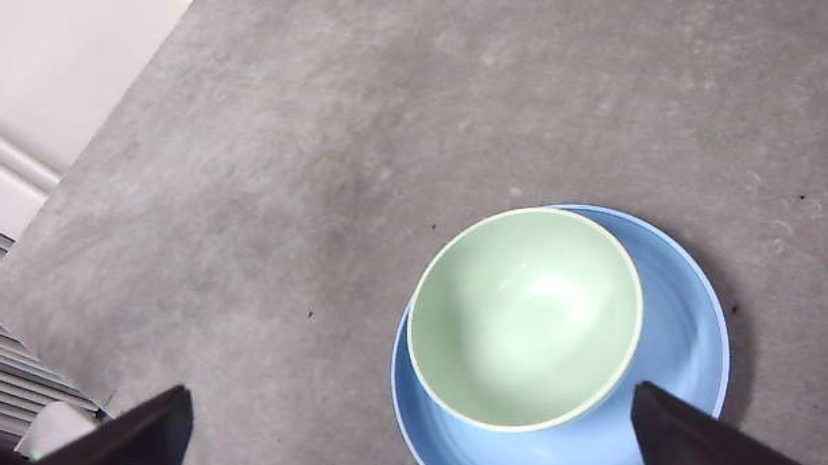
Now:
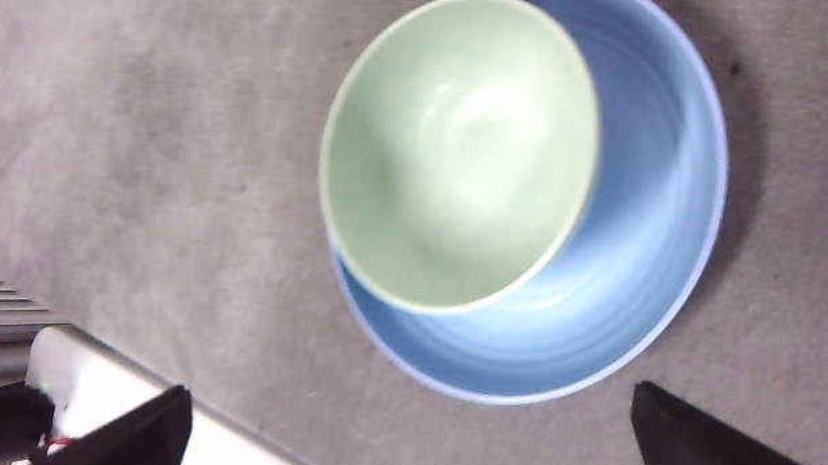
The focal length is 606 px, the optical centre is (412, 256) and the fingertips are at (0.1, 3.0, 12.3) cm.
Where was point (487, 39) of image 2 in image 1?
[559, 244]
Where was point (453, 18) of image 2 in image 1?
[539, 223]
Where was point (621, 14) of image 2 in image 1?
[656, 251]
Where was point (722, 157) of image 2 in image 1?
[725, 367]
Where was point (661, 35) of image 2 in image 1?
[685, 271]
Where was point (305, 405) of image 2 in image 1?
out of view
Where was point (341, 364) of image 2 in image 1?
out of view
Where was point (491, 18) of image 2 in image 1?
[570, 230]
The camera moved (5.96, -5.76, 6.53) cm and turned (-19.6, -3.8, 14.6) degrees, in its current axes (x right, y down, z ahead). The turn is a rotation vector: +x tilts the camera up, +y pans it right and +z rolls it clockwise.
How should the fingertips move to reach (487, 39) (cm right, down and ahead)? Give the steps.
In image 1: (559, 244)
Lens distortion: small
Corrected for the turn = (559, 244) rotated by (19.6, 3.8, -14.6) degrees = (579, -21)
Shift in x = 579 - 487 = 92 px
Pixels from centre = 579 - 412 = 167 px
Depth = (focal length × move right - pixels from centre × move ahead) / shift = (606 × 5.96 - 167 × 6.53) / 92 = (3611.76 - 1090.51) / 92 = 2521.25 / 92 = 27.4 cm
Right of the camera = (x - centre x) × depth / focal length = (487 - 412) × 27.4 / 606 = 3.4 cm
Down from the camera = (y - centre y) × depth / focal length = (39 - 256) × 27.4 / 606 = -9.8 cm
Offset = (right, down, depth) - fingertips = (3.4, -9.8, 27.4) - (0.1, 3.0, 12.3) = (3.3, -12.8, 15.1) cm
Would closing now pinch that exact spot? no
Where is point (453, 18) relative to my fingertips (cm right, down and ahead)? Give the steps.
In image 1: (539, 223)
Lens distortion: small
Corrected for the turn = (539, 223) rotated by (19.6, 3.8, -14.6) degrees = (553, -39)
Shift in x = 553 - 453 = 100 px
Pixels from centre = 553 - 412 = 141 px
Depth = (focal length × move right - pixels from centre × move ahead) / shift = (606 × 5.96 - 141 × 6.53) / 100 = (3611.76 - 920.73) / 100 = 2691.03 / 100 = 26.9 cm
Right of the camera = (x - centre x) × depth / focal length = (453 - 412) × 26.9 / 606 = 1.8 cm
Down from the camera = (y - centre y) × depth / focal length = (18 - 256) × 26.9 / 606 = -10.6 cm
Offset = (right, down, depth) - fingertips = (1.8, -10.6, 26.9) - (0.1, 3.0, 12.3) = (1.7, -13.6, 14.6) cm
Would closing now pinch that exact spot? no
